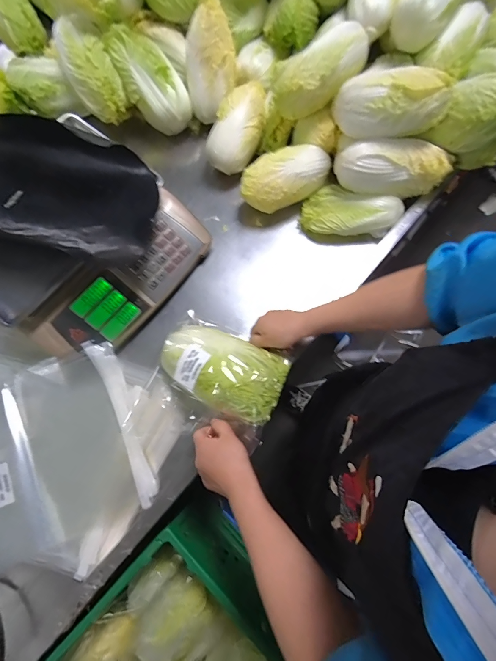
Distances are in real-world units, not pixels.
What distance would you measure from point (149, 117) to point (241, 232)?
1.032 ft

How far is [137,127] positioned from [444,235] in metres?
1.314

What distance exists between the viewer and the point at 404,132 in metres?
0.523

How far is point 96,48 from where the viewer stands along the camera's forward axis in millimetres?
603

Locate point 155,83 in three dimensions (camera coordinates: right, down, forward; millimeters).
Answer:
(-179, -476, 620)

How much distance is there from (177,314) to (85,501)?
331 millimetres

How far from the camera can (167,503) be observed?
1.534 feet

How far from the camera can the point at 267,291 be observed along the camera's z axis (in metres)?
0.619

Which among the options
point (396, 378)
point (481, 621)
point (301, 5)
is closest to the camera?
point (481, 621)

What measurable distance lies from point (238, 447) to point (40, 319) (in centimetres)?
37.0

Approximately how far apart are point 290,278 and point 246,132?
11.29 inches

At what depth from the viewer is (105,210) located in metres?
0.526

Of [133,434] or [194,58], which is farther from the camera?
[194,58]

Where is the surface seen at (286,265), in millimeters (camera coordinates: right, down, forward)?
(76, -128, 630)

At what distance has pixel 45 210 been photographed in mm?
534

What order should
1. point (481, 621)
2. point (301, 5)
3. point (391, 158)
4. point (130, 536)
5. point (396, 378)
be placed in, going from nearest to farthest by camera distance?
point (481, 621)
point (396, 378)
point (130, 536)
point (391, 158)
point (301, 5)

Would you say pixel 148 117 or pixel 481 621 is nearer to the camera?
pixel 481 621

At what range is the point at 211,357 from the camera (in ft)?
1.519

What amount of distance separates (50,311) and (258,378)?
0.351 meters

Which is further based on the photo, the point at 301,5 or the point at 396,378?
the point at 301,5

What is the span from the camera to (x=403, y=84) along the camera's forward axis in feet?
1.591

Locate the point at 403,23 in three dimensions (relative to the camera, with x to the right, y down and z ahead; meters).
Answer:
(0.264, -0.524, 0.548)

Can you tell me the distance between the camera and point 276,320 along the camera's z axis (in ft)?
1.618
